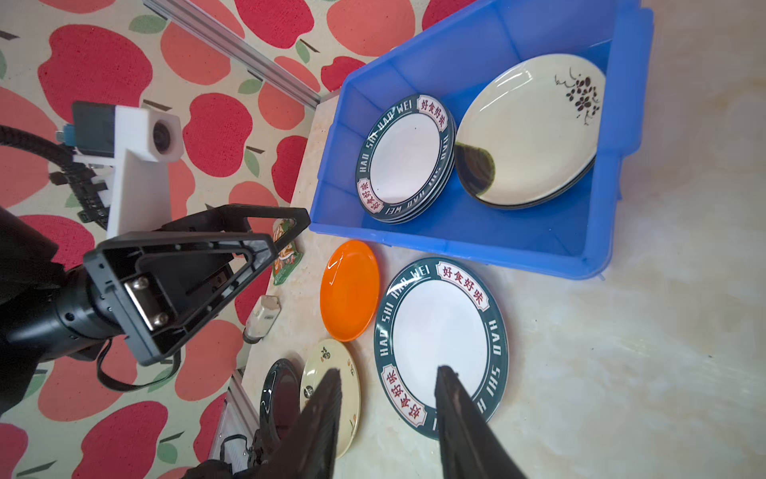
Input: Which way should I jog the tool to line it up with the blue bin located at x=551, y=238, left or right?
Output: right
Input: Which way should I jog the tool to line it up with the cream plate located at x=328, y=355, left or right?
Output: left
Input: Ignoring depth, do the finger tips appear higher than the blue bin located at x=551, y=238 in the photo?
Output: no
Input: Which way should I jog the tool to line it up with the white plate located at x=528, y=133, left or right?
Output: right
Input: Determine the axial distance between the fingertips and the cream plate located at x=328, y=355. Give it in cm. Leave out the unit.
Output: 25.5
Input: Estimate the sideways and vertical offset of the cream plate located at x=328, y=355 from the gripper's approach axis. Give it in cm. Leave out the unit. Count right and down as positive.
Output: -9.5, 29.6
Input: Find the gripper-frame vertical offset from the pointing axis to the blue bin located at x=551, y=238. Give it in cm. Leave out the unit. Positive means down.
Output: 3.7
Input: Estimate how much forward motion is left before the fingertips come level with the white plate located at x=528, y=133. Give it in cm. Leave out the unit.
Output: 23.9
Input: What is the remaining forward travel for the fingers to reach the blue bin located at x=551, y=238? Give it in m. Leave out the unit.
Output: 0.164
